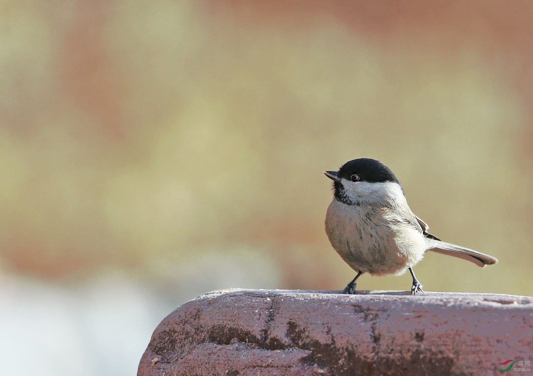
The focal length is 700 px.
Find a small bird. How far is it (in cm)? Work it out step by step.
Pixel: (381, 225)
Endpoints: (324, 172), (482, 267)
Span in the image = √((482 − 324)² + (267 − 172)²) = 184 px
Actual span ≈ 9.0 cm
Depth = focal length × actual span / span in the image = 700 × 9.0 / 184 = 34.2 cm
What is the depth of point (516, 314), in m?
0.241
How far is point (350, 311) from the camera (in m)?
0.253
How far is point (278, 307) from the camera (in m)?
0.264
